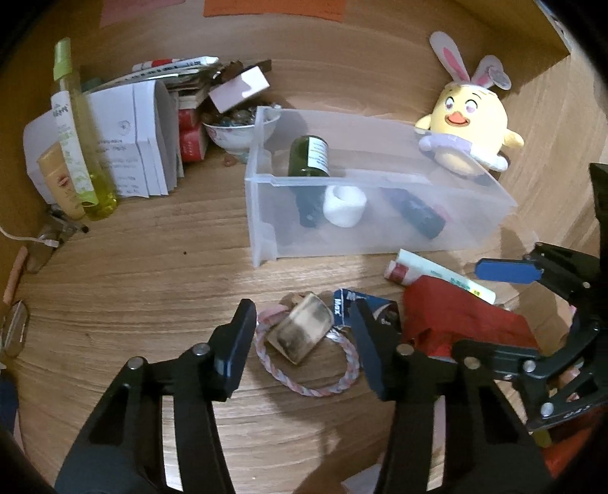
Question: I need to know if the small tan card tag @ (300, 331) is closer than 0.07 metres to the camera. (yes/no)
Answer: no

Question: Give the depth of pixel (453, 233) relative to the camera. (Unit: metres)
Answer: Roughly 0.186 metres from the viewpoint.

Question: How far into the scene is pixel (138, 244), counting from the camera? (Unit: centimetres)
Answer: The depth is 17.7 centimetres.

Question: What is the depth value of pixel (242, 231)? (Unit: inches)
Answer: Around 7.9 inches.

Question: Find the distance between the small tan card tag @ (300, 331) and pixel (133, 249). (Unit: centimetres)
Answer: roughly 16.7 centimetres

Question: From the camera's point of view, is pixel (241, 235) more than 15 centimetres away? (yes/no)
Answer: yes

